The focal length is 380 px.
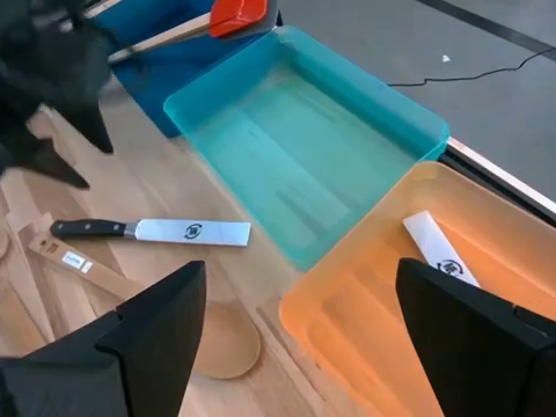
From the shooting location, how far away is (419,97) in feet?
5.034

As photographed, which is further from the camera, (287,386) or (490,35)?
(490,35)

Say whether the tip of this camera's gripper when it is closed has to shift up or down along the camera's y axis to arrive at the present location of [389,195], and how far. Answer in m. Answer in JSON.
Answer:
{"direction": "up", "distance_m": 0.030}

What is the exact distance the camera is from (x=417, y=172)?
0.321 m

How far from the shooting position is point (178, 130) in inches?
19.11

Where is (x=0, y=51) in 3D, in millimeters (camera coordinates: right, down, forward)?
(-188, -106, 249)

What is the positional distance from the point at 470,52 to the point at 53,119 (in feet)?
5.457

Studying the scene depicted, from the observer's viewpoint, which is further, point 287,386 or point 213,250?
point 213,250

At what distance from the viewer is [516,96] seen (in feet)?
4.763

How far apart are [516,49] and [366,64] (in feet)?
2.013

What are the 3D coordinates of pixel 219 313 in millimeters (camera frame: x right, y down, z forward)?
(-54, 97, 347)

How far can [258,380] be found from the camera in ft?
1.032

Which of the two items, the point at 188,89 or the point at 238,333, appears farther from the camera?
the point at 188,89

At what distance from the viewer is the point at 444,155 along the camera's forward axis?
1.234 ft

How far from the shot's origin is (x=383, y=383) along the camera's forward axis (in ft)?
0.975

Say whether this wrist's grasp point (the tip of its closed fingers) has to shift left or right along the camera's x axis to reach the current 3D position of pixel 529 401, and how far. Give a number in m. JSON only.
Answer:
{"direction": "right", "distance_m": 0.032}

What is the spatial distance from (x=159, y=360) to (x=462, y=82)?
174.6 cm

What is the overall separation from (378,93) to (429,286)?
336mm

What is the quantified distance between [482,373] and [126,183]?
45.4 centimetres

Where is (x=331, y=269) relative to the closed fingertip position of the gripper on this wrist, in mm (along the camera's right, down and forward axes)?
(36, 32, 207)

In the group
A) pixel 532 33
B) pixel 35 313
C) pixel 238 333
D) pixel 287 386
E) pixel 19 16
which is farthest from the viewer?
pixel 532 33

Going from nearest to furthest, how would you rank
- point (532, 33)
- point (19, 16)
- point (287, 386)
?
point (19, 16), point (287, 386), point (532, 33)

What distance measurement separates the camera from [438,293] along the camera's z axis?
85 mm

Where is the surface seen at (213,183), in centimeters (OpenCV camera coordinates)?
(-7.5, -2.9, 43.6)

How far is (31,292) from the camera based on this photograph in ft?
1.318

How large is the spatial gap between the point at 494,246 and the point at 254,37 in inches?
14.25

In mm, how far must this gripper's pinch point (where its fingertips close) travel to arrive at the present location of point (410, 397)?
239
